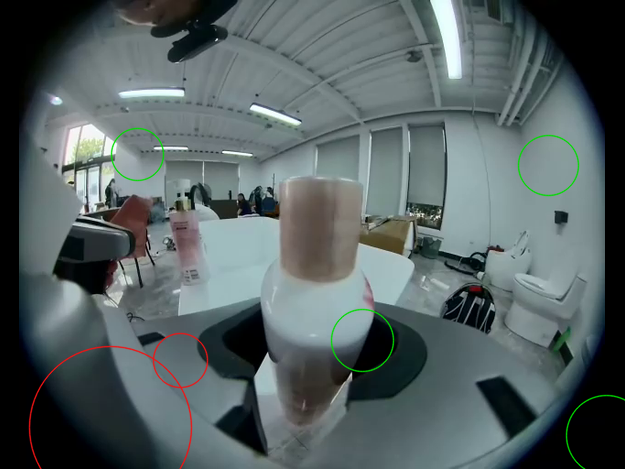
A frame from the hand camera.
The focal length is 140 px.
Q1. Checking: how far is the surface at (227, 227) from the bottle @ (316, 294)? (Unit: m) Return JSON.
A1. {"estimate_m": 1.38}

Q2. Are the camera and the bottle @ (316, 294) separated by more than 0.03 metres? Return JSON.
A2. {"estimate": true}

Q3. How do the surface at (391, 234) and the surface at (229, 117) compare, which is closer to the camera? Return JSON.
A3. {"estimate": "surface at (391, 234)"}

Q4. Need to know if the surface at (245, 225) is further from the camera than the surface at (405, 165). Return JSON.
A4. {"estimate": false}

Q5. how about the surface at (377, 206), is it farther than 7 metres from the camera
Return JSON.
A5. {"estimate": false}

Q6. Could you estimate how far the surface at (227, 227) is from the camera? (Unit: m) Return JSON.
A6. {"estimate_m": 1.18}

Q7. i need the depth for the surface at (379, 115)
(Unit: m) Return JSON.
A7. {"estimate_m": 2.35}

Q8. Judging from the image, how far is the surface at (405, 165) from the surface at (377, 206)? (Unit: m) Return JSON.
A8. {"estimate_m": 1.10}

